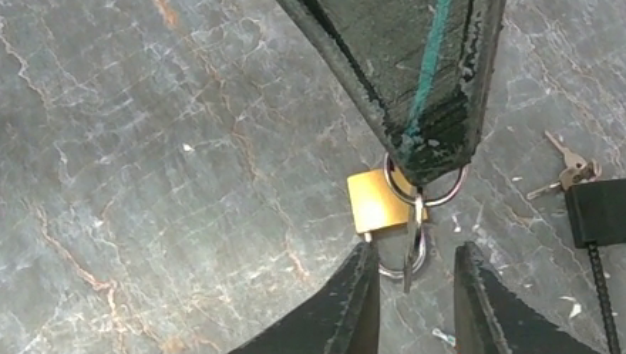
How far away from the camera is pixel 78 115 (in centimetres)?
36.4

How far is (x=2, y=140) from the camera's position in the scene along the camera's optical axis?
14.34 inches

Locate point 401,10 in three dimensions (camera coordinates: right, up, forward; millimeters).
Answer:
(14, 27, 98)

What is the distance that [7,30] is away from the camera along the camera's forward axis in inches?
15.39

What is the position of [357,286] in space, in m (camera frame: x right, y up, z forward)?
(0.008, -0.020, 0.112)

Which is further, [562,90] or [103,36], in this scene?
[103,36]

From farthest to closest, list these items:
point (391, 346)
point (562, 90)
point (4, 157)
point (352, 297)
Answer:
point (4, 157) → point (562, 90) → point (391, 346) → point (352, 297)

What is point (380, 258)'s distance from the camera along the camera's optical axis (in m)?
0.313

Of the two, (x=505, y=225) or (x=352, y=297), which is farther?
(x=505, y=225)

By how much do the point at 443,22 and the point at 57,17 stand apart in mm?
345

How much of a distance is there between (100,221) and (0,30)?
138mm

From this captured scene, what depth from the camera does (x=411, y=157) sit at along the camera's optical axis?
105 millimetres

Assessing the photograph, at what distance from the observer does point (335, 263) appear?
1.036ft

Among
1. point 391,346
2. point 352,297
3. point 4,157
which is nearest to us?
point 352,297

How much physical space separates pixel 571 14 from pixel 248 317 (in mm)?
254

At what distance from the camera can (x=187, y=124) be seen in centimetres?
35.5

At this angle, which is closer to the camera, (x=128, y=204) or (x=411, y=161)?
(x=411, y=161)

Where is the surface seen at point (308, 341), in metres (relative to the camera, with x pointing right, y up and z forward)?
(0.000, -0.023, 0.087)

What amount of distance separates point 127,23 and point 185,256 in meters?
0.148

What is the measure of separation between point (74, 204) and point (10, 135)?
5.7 cm

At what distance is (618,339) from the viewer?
0.926 ft

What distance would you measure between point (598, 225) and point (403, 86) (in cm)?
22.8

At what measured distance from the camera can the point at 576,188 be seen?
29.5 centimetres
